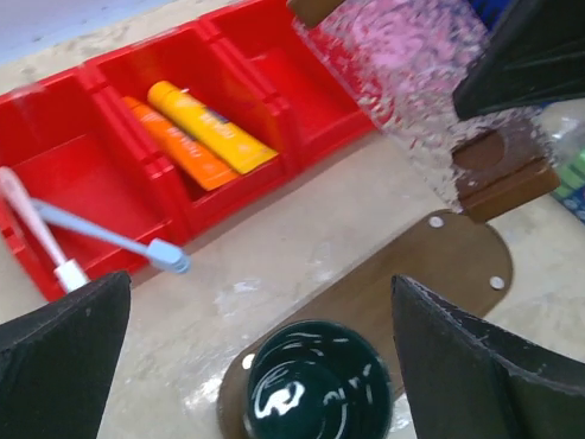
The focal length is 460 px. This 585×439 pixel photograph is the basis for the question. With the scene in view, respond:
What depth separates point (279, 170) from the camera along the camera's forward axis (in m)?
0.432

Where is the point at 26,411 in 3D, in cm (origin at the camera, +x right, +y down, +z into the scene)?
(-5.1, 3.6, 8.7)

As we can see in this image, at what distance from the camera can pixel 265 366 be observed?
1.032 feet

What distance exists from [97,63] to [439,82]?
300 mm

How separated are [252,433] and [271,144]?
0.261 meters

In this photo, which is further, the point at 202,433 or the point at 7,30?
the point at 7,30

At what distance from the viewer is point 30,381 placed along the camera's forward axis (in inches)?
3.47

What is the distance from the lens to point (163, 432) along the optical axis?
0.348 m

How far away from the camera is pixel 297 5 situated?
240 mm

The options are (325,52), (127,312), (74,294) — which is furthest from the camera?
(325,52)

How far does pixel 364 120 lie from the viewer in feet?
1.558

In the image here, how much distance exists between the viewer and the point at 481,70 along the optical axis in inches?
9.77

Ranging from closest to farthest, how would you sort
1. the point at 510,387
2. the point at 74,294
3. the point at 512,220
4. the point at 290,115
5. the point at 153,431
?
the point at 510,387 → the point at 74,294 → the point at 153,431 → the point at 290,115 → the point at 512,220

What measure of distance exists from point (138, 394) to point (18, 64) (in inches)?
14.98

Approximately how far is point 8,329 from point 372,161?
0.438 meters

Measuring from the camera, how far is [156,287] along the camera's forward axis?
399 mm

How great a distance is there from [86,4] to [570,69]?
53.3cm

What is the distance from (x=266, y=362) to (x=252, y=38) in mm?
362

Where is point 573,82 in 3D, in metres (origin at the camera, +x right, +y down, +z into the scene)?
(0.145, -0.071, 0.238)

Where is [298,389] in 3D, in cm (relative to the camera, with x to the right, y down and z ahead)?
(0.4, 12.6, 34.4)

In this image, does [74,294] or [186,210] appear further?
[186,210]

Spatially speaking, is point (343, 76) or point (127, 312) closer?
point (127, 312)

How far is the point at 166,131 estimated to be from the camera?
1.402 ft
